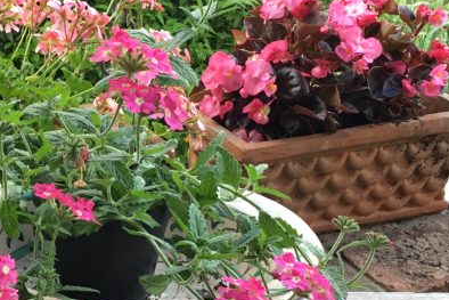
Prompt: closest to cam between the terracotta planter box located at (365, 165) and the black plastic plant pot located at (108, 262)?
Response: The black plastic plant pot is nearer.

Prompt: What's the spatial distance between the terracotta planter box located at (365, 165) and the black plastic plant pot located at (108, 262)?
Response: It comes to 72.4 centimeters.

